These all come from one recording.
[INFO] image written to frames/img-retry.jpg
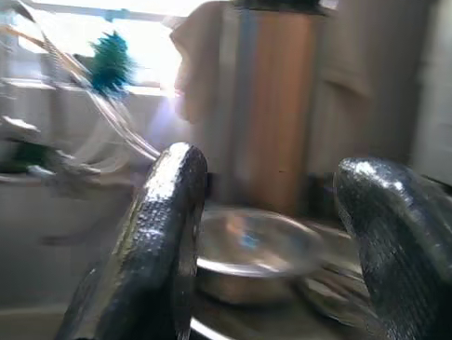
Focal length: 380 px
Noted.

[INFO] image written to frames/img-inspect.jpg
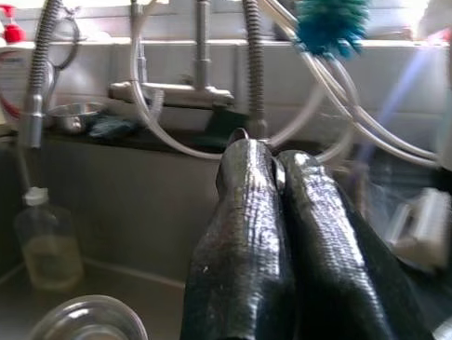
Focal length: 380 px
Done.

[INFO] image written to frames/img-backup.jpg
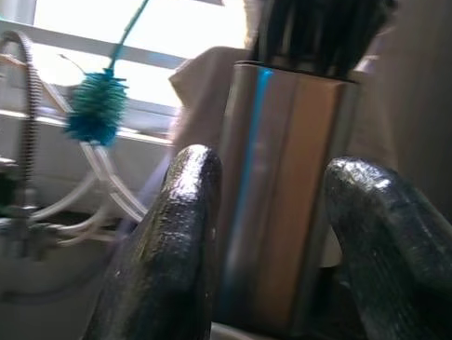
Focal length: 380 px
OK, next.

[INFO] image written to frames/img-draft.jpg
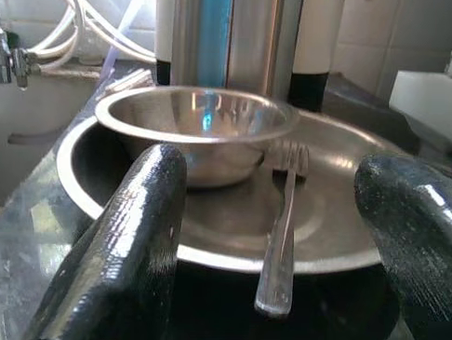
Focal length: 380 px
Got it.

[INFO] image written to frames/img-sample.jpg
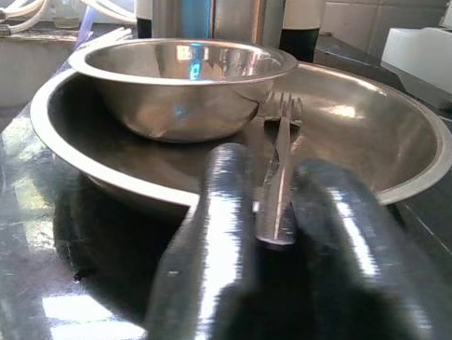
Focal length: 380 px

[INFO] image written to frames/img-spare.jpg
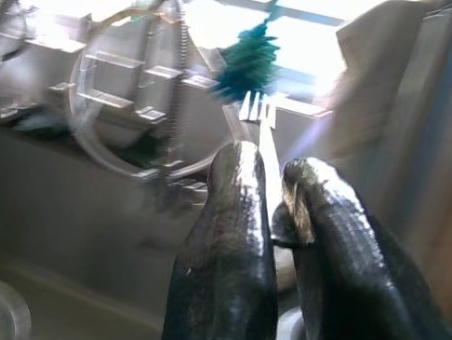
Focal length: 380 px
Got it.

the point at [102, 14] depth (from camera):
52 cm
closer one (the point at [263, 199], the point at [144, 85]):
The point at [263, 199]
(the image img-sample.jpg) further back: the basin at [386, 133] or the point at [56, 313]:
The basin at [386, 133]
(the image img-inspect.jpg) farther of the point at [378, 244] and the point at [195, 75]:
The point at [195, 75]
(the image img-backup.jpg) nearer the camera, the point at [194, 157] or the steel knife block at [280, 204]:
The point at [194, 157]
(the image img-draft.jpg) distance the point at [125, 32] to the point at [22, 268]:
42 cm
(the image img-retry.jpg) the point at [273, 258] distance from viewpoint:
33 cm
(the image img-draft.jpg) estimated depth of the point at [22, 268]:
15 cm
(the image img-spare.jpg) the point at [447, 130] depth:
25 cm
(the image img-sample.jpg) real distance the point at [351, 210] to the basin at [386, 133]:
16 cm
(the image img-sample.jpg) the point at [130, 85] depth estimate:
18 cm
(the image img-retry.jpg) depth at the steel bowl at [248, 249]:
34 cm
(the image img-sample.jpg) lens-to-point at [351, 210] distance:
7 cm
